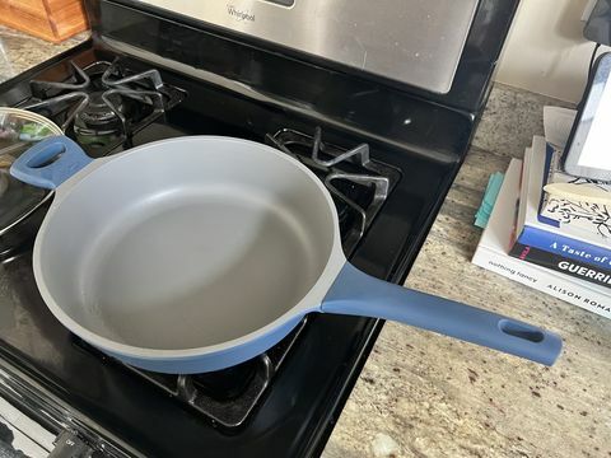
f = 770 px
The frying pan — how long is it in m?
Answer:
0.581 m.
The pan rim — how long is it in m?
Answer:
0.258 m.
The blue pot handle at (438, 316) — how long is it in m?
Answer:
0.189 m.
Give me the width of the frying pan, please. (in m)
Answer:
0.243 m.
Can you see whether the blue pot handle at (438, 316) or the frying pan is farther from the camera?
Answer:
The frying pan.
